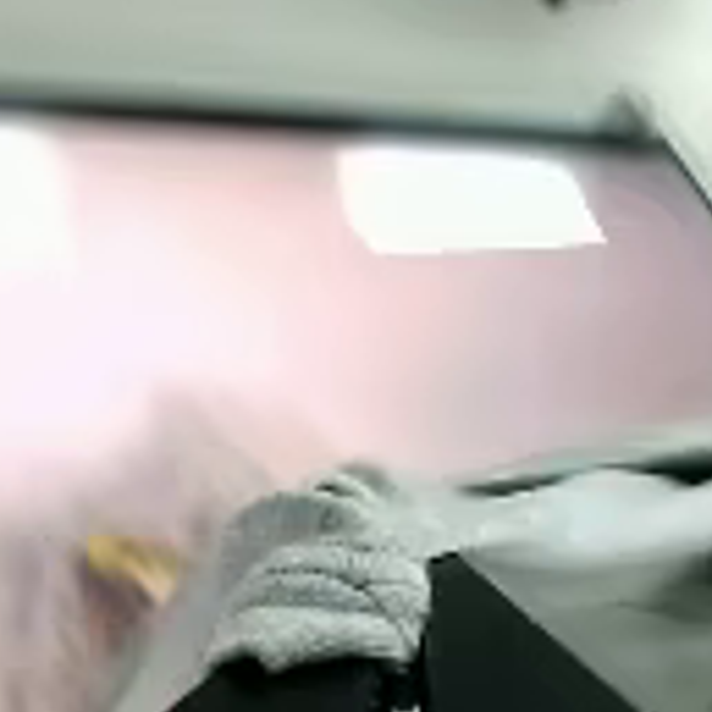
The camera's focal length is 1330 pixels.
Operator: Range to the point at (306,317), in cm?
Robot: 103.3 centimeters or so.
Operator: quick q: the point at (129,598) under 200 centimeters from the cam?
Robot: yep
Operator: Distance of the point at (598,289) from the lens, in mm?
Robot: About 1239 millimeters.
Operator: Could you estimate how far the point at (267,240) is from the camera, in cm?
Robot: Its depth is about 107.1 centimeters.
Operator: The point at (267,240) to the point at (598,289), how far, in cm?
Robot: It's about 34.4 centimeters.
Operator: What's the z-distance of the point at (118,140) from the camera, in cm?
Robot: It's about 107.2 centimeters away.
